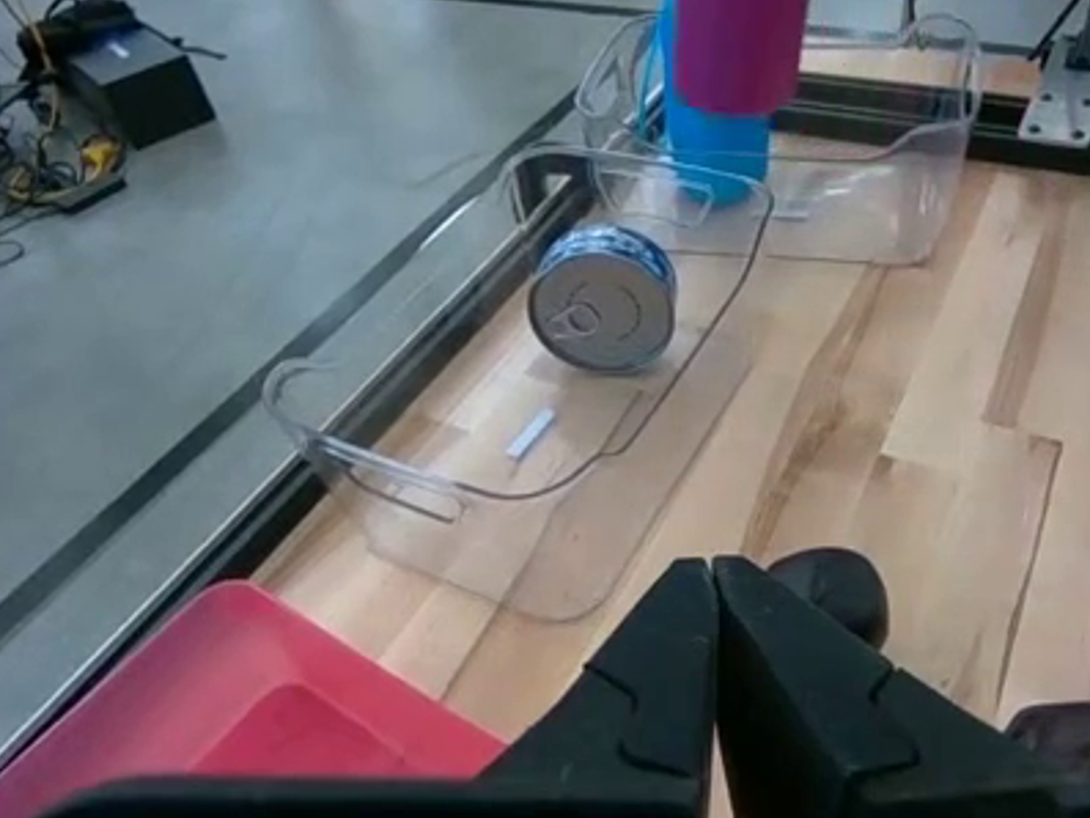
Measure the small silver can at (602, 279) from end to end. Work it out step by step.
True span ≈ 8.8 cm
Edge pixels: (602, 223), (602, 371)
Span in pixels = 371 − 223 = 148 px
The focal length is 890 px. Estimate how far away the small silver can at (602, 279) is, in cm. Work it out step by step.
Distance = focal length × true span / span in pixels = 890 × 8.8 / 148 = 52.9 cm
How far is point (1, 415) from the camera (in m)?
1.947
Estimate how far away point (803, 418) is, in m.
0.507
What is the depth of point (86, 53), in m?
2.825
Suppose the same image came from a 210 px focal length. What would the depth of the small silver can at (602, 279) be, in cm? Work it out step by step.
Distance = focal length × true span / span in pixels = 210 × 8.8 / 148 = 12.5 cm
